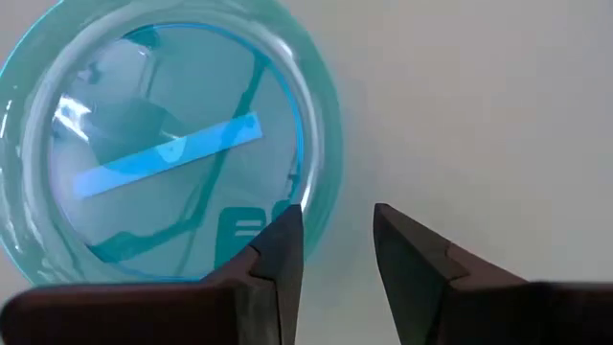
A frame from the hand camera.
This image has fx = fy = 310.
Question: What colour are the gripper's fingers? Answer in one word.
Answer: Black

Question: The point at (509, 99) from the cyan plate located at (165, 148), distance (inches)? Number only.
Answer: 7

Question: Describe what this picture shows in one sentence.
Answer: A shiny, translucent round dish with a bright strip across it sits on a plain pale surface, with two dark gripper fingers in front.

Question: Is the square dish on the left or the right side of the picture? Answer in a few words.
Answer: It's on the left, but it's round.

Question: In this photo, does the point at (41, 170) lie less than 5 inches from the point the shot was taken from? True or false?
Answer: false

Question: From the camera, how far is the cyan plate located at (165, 148) (inches)? Number only.
Answer: 6

Question: Range to the point at (131, 103) (inches)? Number only.
Answer: 6

